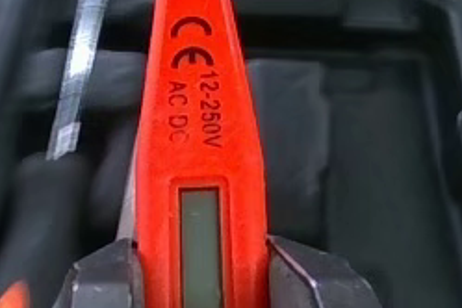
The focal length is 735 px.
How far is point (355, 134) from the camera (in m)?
0.20
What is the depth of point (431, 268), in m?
0.17
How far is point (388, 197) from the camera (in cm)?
18.6
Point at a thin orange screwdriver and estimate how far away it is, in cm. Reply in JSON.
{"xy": [188, 243], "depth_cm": 9.2}
